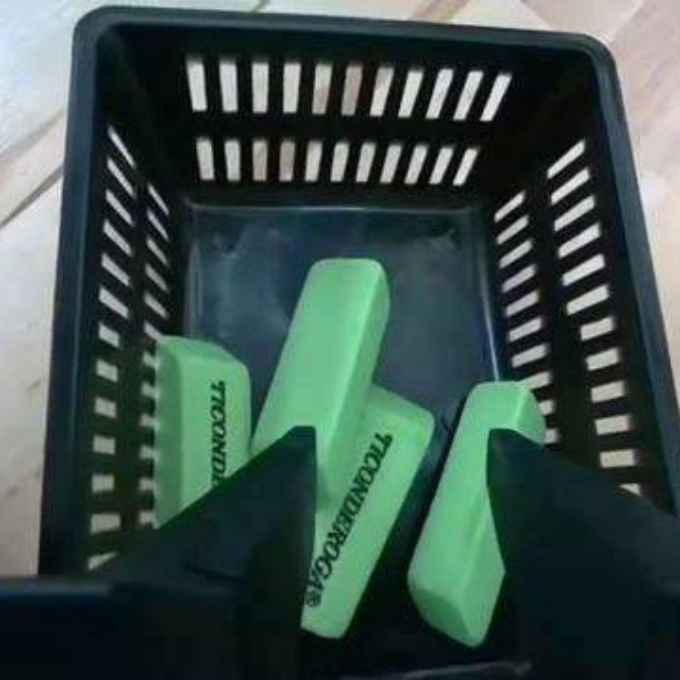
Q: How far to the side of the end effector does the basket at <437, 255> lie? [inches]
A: right: 0.6 inches
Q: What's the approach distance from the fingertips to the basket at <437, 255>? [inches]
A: 2.9 inches
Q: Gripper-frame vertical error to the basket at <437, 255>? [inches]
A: up: 0.8 inches
